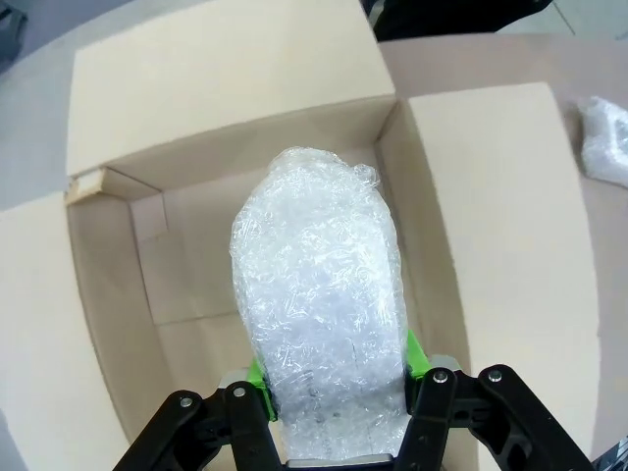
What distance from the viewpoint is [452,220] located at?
21.2 cm

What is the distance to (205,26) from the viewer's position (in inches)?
8.58

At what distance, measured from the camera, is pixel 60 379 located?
201 millimetres

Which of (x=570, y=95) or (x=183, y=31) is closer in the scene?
(x=183, y=31)

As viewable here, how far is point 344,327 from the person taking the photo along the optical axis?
0.107 meters

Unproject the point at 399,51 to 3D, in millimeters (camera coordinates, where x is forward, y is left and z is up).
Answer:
(324, -89, 193)

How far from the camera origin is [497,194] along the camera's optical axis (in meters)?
0.212

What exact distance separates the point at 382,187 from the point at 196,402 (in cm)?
25.5

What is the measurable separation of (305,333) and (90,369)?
19.7cm

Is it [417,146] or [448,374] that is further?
[417,146]

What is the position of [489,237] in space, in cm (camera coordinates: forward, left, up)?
(21.2, -11.4, 0.1)

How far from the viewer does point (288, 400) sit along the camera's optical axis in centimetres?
11.3

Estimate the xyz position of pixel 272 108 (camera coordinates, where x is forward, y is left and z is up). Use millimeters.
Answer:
(213, 26, 82)

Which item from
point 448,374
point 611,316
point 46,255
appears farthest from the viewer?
point 611,316

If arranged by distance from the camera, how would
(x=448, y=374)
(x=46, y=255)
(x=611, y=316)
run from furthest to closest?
(x=611, y=316)
(x=46, y=255)
(x=448, y=374)

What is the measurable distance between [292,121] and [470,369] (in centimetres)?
20.6

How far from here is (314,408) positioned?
0.114 m

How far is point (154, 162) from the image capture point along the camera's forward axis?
23.5 centimetres

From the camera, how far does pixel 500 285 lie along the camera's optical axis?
0.212 meters

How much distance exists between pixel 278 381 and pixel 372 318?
1.50 inches

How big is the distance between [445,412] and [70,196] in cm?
25.1

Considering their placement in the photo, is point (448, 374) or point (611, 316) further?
point (611, 316)

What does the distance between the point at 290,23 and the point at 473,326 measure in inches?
9.51
